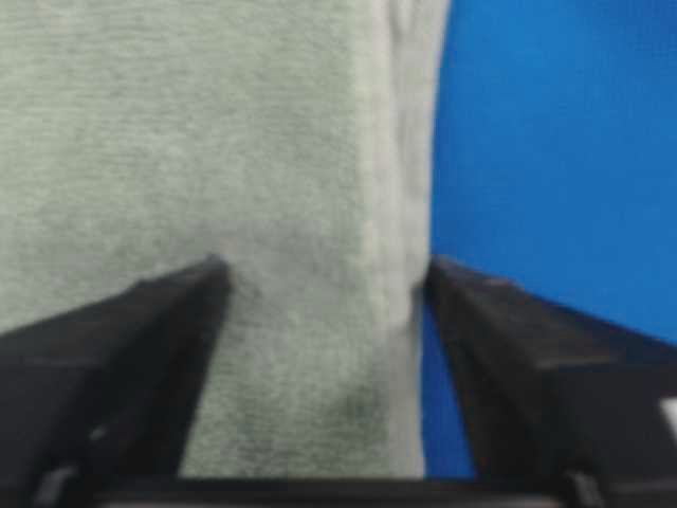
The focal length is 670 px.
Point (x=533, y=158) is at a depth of 150 mm.
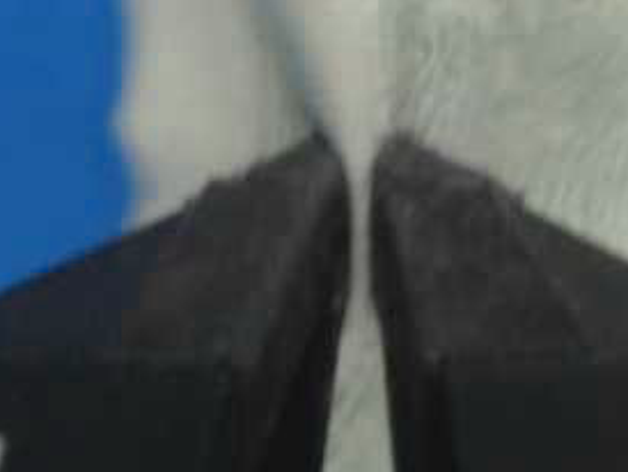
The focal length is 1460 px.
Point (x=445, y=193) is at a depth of 133 mm.
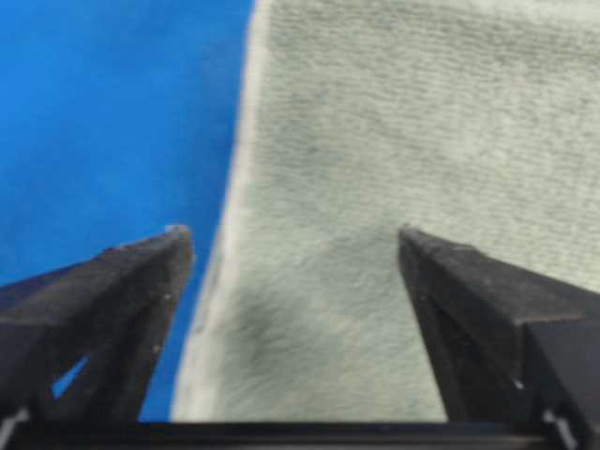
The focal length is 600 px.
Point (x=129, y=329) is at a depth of 138 mm.
